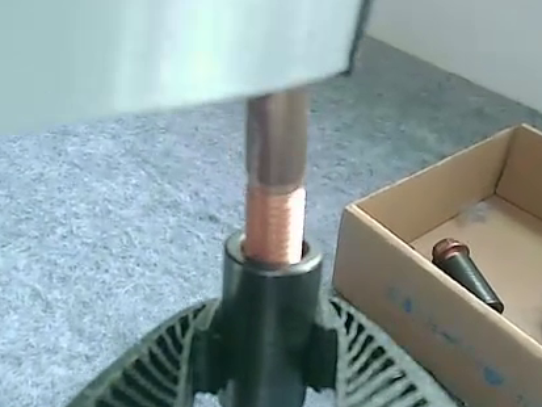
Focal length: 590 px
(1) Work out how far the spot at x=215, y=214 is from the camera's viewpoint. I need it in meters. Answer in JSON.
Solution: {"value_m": 0.343}
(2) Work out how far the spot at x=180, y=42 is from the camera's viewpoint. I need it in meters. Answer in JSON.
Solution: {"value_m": 0.064}
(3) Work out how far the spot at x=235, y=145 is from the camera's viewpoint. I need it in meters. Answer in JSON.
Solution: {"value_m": 0.407}
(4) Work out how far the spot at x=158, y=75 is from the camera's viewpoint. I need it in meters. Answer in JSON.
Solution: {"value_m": 0.063}
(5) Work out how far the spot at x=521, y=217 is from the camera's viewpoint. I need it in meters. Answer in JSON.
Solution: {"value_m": 0.350}
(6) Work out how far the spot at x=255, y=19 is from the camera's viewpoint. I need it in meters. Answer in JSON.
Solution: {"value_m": 0.072}
